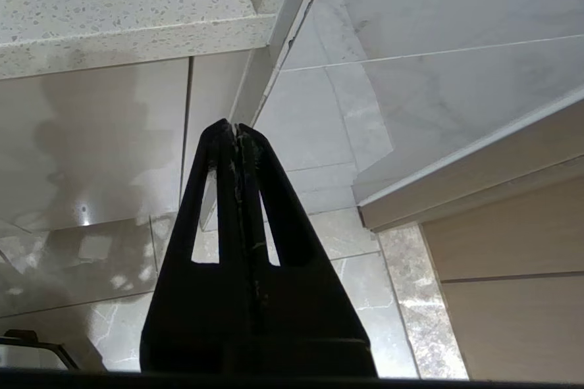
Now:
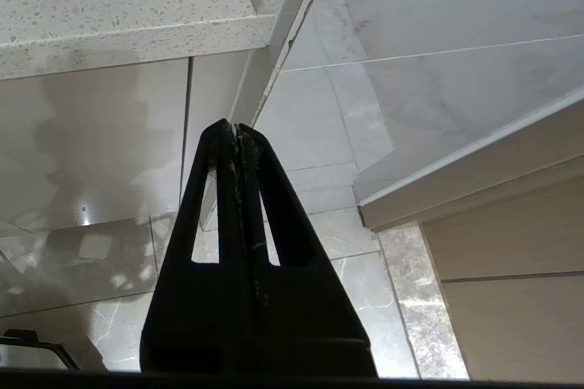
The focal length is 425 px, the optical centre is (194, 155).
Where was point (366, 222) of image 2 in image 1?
[366, 222]
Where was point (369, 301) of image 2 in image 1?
[369, 301]
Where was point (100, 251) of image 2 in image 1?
[100, 251]
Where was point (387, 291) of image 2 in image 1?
[387, 291]
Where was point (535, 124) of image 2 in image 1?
[534, 124]
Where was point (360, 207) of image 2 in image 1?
[360, 207]
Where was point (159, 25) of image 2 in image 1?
[159, 25]
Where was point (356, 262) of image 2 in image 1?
[356, 262]
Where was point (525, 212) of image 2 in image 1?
[525, 212]
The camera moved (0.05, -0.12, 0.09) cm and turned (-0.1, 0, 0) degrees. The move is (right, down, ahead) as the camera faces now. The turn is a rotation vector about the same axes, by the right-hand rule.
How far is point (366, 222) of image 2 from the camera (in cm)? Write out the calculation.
In image 1: (366, 222)
Lens distortion: small
With the camera's turn undone = (366, 222) rotated by (0.1, 0, 0) degrees = (366, 221)
Disparity in y = 221 - 222 = -1 px, too small to triangulate
Estimated depth ≈ 92.5 cm
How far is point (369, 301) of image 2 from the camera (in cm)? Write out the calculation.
In image 1: (369, 301)
Lens distortion: small
With the camera's turn undone = (369, 301) rotated by (0.1, 0, 0) degrees = (369, 300)
Disparity in y = 300 - 301 = -1 px, too small to triangulate
Estimated depth ≈ 89.7 cm
